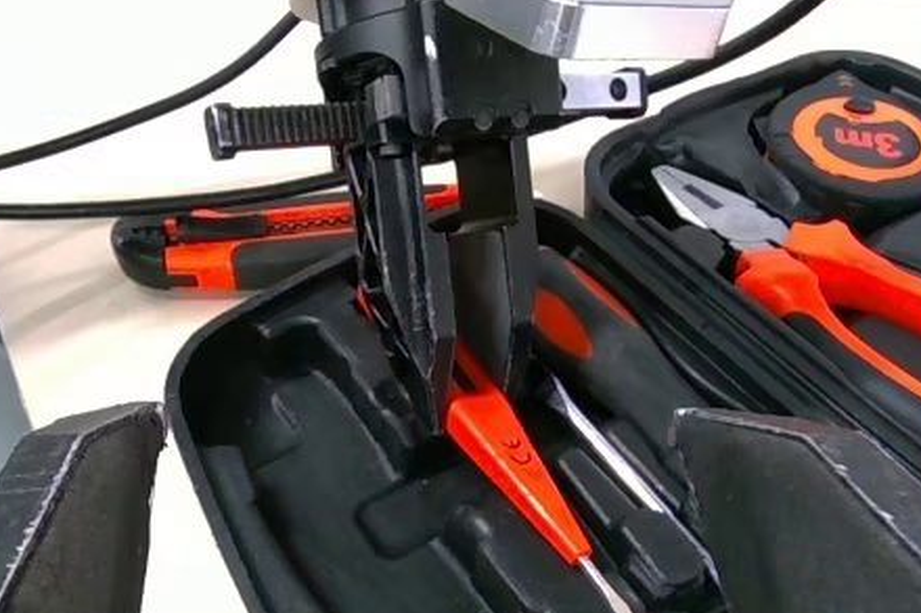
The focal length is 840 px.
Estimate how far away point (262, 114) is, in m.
0.18
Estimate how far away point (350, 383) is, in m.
0.23
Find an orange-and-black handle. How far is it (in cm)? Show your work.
Pixel: (591, 337)
Edge pixels: (570, 386), (633, 316)
Span in the image = sqrt((633 - 570)**2 + (386 - 316)**2) = 94 px
True span ~ 2.6 cm
Distance = focal length * true span / span in the image = 840 * 2.6 / 94 = 23.2 cm
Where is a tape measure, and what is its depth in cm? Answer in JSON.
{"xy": [865, 160], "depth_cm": 26.5}
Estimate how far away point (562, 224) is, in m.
0.26
